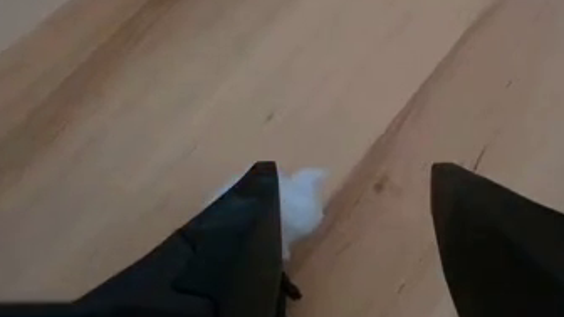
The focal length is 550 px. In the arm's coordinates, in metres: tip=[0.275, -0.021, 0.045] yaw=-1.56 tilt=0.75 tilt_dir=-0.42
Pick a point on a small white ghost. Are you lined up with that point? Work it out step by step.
Small white ghost: pixel (304, 198)
Where the gripper would land, going straight down: (298, 207)
Gap right in the picture ≈ 0.001 m
Gap up in the picture ≈ 0.002 m
Picture right, in the arm's axes = (cos(yaw), sin(yaw)) = (cos(-1.56), sin(-1.56)) = (0.011, -1.000)
Picture up, in the arm's axes = (-sin(yaw), cos(yaw)) = (1.000, 0.011)
Move = gap right × picture right + gap up × picture up = 0.001 × (0.011, -1.000) + 0.002 × (1.000, 0.011) = (0.002, -0.001) m
New position = tip + move = (0.275, -0.021) + (0.002, -0.001) = (0.277, -0.022) m
Distance to move = √(0.002² + (-0.001)²) = 0.002 m
Lined up (within 0.02 m)? 0.002 < 0.02, so yes
